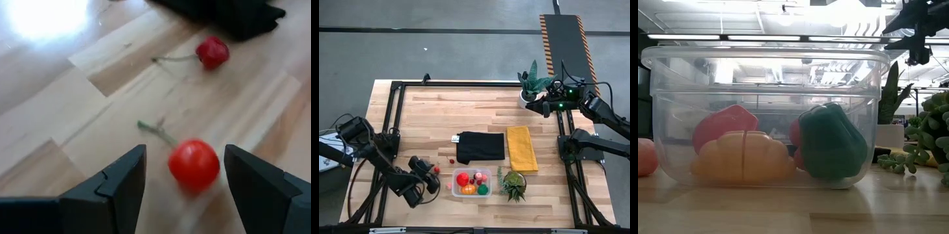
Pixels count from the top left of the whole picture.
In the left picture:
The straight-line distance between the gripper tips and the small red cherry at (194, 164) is 0.4 inches.
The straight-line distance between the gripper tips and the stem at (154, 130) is 1.0 inches.
